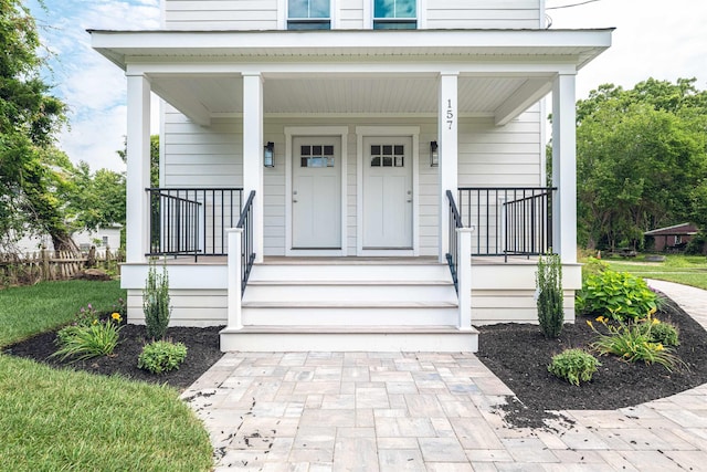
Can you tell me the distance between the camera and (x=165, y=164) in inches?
241

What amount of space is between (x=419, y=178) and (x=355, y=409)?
434 cm

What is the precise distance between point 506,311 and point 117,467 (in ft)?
12.8

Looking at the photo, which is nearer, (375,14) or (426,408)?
(426,408)

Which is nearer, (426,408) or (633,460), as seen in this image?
(633,460)

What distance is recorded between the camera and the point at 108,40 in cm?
412

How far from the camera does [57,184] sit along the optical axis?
9.12m

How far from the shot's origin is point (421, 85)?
16.7 feet

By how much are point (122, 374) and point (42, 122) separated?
28.1ft

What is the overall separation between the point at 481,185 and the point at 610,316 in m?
2.56

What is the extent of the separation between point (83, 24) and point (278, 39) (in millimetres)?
9443

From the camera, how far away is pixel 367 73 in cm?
446

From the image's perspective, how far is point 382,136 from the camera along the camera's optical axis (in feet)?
20.5

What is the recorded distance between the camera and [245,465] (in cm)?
182

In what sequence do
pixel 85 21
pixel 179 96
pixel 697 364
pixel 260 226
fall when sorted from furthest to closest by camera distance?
pixel 85 21, pixel 179 96, pixel 260 226, pixel 697 364

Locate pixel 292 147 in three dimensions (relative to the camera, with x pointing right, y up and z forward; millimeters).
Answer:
(-959, 1382, 6270)

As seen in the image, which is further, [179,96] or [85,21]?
[85,21]

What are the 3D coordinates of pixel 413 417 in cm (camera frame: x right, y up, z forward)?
(35, -105, 232)

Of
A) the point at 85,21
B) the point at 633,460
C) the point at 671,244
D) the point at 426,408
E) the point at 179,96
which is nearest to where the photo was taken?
the point at 633,460

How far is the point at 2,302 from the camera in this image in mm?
5422

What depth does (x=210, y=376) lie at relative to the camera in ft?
9.87

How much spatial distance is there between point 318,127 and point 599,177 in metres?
18.8

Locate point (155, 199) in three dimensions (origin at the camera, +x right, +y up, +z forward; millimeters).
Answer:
(-2415, 444, 4883)
